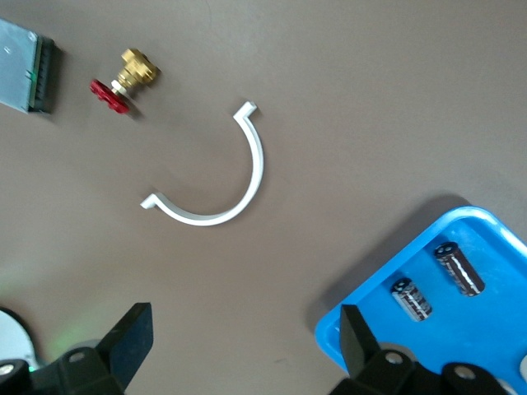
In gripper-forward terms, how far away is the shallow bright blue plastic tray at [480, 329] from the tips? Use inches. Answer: 9.1 in.
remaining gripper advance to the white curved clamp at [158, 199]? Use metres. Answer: 0.258 m.
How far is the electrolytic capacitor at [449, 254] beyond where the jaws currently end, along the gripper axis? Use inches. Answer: 7.8 in.
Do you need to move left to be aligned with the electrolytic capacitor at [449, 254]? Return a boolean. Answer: False
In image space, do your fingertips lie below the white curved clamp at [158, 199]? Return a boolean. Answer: True.
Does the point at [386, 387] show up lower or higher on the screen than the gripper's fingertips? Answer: Lower.
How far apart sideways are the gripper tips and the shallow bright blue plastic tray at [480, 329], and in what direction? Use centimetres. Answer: Right 28.5 cm.
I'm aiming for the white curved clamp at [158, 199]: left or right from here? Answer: Left.
